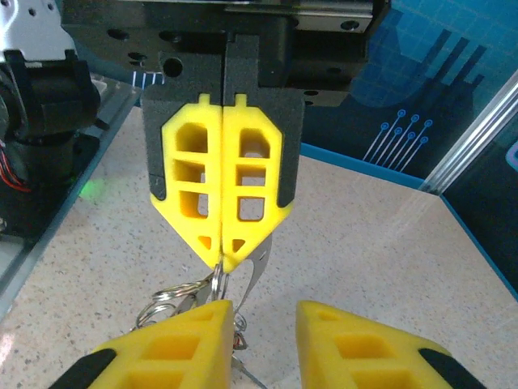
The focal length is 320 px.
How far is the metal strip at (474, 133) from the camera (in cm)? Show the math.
Real size ≈ 5.7 cm
Endpoints: (467, 128), (487, 145)
Apparent size = √((487 − 467)² + (145 − 128)²) = 26 px
Depth = focal length × real size / apparent size = 320 × 5.7 / 26 = 70.2 cm
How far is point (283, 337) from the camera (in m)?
0.336
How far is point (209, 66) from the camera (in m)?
0.099
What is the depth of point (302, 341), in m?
0.082
